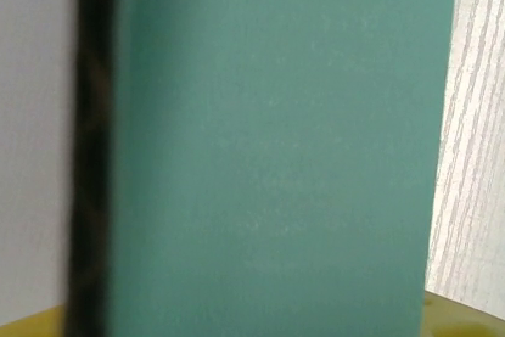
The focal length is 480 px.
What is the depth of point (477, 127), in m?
0.163
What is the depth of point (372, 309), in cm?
6.1
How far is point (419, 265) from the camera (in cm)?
6.2
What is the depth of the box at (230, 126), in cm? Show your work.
Real size ~ 4.0 cm
Edges: (116, 121), (438, 137)
Size in pixels = sqrt((438 - 116)**2 + (137 - 121)**2) = 322 px
Distance from the camera = focal length * real size / size in pixels = 480 * 4.0 / 322 = 6.0 cm
